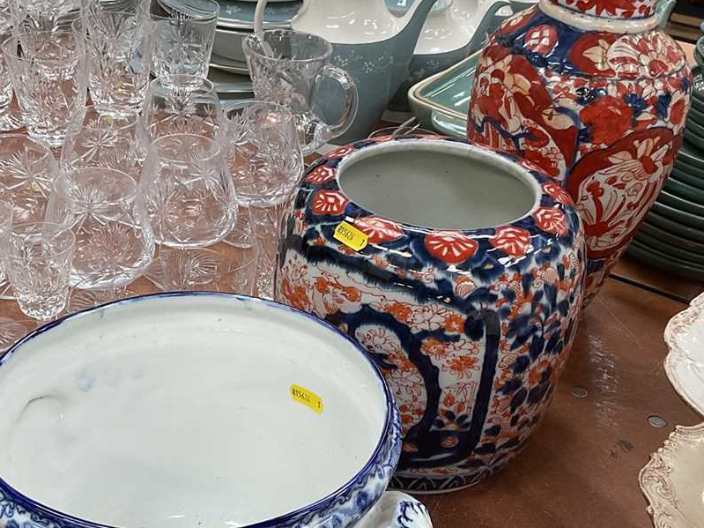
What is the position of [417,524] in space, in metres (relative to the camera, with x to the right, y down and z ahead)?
(0.04, 0.15, 0.59)

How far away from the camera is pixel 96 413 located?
0.69 metres

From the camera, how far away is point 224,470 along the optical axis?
2.44ft

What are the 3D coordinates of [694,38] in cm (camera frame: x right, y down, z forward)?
(105, -69, 329)

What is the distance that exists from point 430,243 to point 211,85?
644 mm

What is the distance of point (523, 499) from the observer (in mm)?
876

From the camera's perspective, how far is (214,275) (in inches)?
42.9

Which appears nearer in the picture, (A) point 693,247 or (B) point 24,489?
(B) point 24,489

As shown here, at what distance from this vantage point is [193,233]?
3.33 ft

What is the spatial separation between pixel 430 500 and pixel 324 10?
65cm

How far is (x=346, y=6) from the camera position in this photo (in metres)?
1.27

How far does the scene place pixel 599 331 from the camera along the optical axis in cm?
110

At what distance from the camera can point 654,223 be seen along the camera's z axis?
1.20m

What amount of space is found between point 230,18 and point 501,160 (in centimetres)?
60

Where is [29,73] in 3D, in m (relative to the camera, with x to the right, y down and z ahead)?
(-0.35, -0.21, 1.16)

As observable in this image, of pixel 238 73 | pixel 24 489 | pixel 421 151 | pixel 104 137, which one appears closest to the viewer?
pixel 24 489

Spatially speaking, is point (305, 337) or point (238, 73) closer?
point (305, 337)

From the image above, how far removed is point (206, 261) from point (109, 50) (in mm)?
279

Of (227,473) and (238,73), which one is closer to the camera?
(227,473)

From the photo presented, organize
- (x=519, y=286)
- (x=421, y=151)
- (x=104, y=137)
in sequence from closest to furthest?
1. (x=519, y=286)
2. (x=421, y=151)
3. (x=104, y=137)

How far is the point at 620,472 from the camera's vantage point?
3.00 feet

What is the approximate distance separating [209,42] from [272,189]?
0.28 meters

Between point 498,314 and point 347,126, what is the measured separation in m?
0.51
